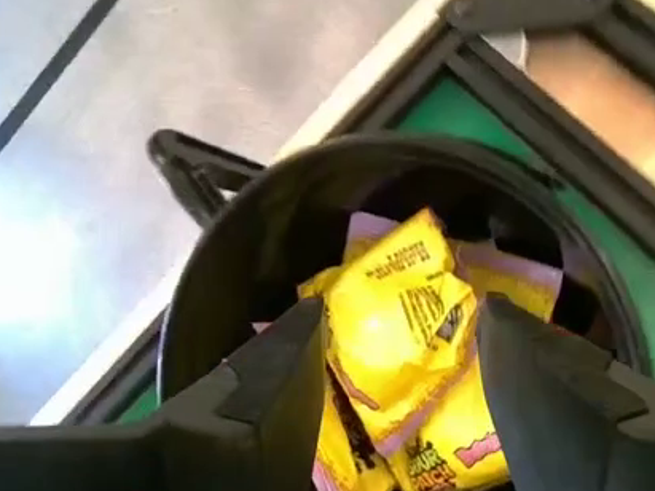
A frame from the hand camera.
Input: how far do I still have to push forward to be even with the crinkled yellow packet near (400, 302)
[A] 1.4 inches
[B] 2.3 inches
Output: B
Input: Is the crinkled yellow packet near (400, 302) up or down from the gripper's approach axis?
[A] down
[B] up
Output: A
